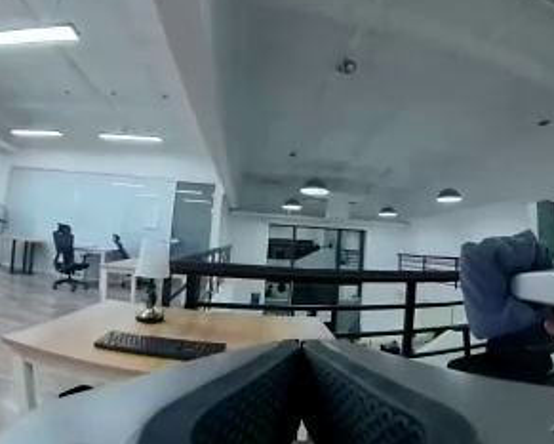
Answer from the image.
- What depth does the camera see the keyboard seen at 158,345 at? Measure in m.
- Its depth is about 0.92 meters.
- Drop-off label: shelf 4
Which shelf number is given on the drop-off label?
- The label gives shelf 4.
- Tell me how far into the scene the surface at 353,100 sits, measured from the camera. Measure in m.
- Depth: 3.91 meters.
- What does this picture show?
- It shows a bright office with desks, office chairs and a black railing, seen from behind a dark gripper with a person's arm at the right edge.
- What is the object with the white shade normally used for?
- Giving light
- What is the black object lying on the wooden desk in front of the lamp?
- It is a computer keyboard.
